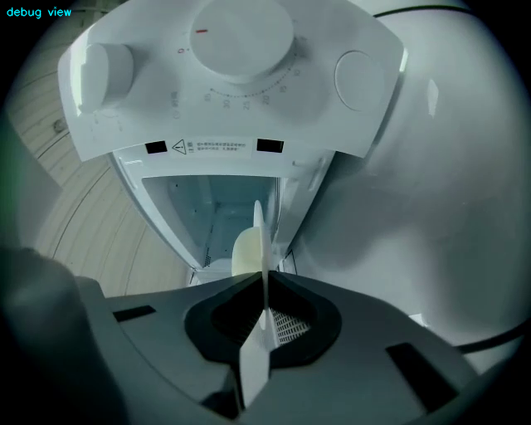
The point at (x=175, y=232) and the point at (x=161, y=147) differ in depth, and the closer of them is the point at (x=161, y=147).
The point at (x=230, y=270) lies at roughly 0.309 m from the camera.
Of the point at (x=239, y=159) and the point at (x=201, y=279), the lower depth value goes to the point at (x=239, y=159).
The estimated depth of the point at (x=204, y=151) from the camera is 0.096 m.
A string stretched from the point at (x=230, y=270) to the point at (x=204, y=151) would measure 0.302 m.
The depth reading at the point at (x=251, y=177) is 0.425 m.
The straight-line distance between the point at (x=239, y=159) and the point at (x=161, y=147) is 0.073 m.
